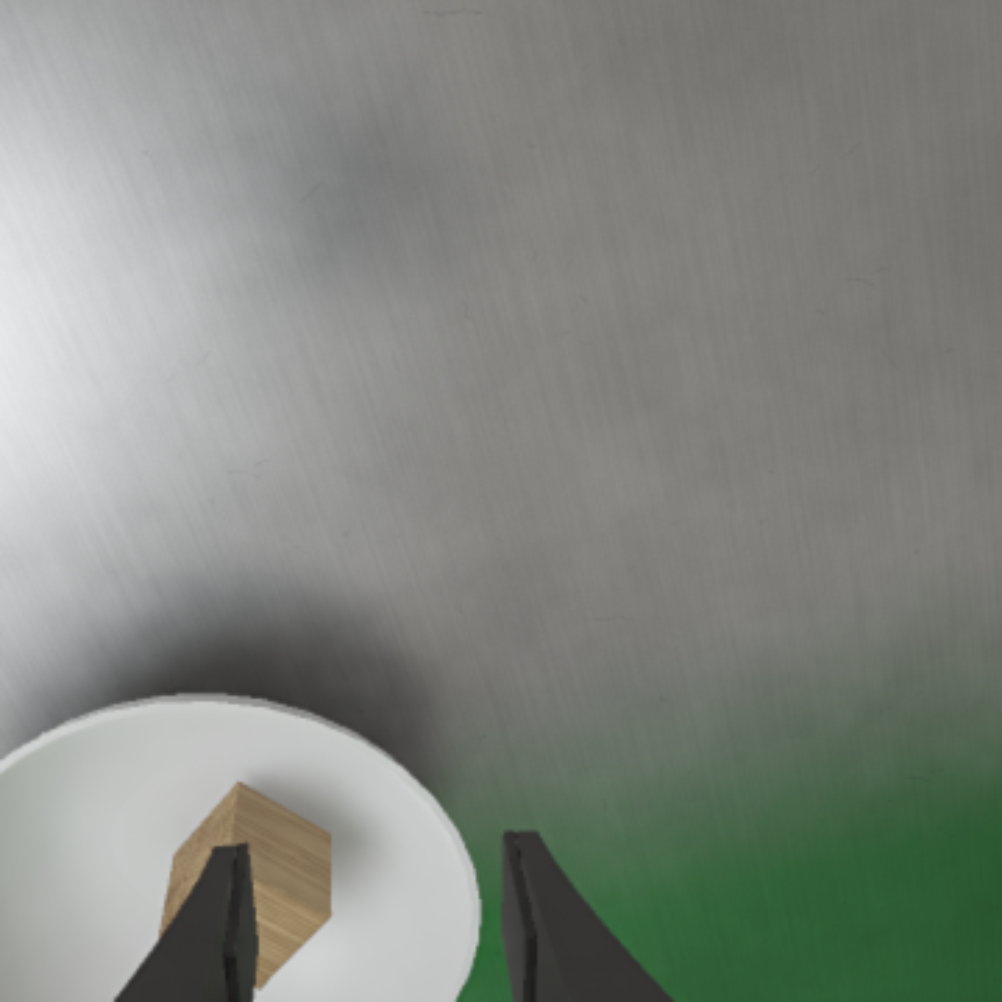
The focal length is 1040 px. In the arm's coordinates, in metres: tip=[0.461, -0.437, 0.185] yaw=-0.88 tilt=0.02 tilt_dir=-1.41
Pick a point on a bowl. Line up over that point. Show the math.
Bowl: pixel (118, 819)
Where the gripper would land: (345, 348)
Offset right in the picture: about -0.093 m
Offset up in the picture: about -0.178 m
Picture right, in the arm's axes = (cos(yaw), sin(yaw)) = (cos(-0.88), sin(-0.88)) = (0.637, -0.771)
Picture up, in the arm's axes = (-sin(yaw), cos(yaw)) = (0.771, 0.637)
Move = offset right * picture right + offset up * picture up = -0.093 * (0.637, -0.771) + (-0.178) * (0.771, 0.637) = (-0.196, -0.042) m
Goal = tip + move = (0.461, -0.437) + (-0.196, -0.042) = (0.265, -0.479) m
Distance to move = sqrt((-0.196)^2 + (-0.042)^2) = 0.200 m
Lined up already (within 0.02 m)? 0.200 >= 0.02, so no
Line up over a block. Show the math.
Block: pixel (276, 869)
Where the gripper would land: (345, 348)
Offset right in the picture: about -0.031 m
Offset up in the picture: about -0.174 m
Picture right, in the arm's axes = (cos(yaw), sin(yaw)) = (cos(-0.88), sin(-0.88)) = (0.637, -0.771)
Picture up, in the arm's axes = (-sin(yaw), cos(yaw)) = (0.771, 0.637)
Move = offset right * picture right + offset up * picture up = -0.031 * (0.637, -0.771) + (-0.174) * (0.771, 0.637) = (-0.154, -0.087) m
Goal = tip + move = (0.461, -0.437) + (-0.154, -0.087) = (0.307, -0.524) m
Distance to move = sqrt((-0.154)^2 + (-0.087)^2) = 0.177 m
Lined up already (within 0.02 m)? 0.177 >= 0.02, so no
